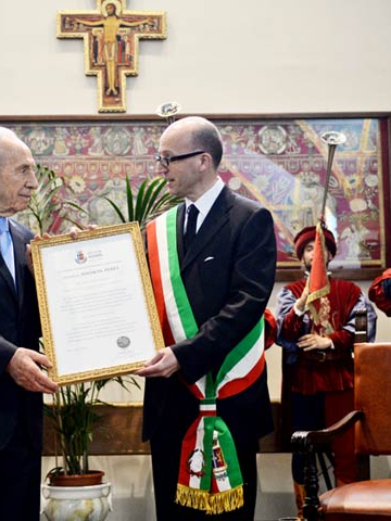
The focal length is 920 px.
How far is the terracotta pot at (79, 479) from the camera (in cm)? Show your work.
Opposite edges: (48, 480), (103, 478)
True span ≈ 26.3 cm
Span in pixels = sqrt((103 - 48)^2 + (480 - 478)^2) = 55 px
Depth = focal length * true span / span in pixels = 920 * 26.3 / 55 = 439.9 cm
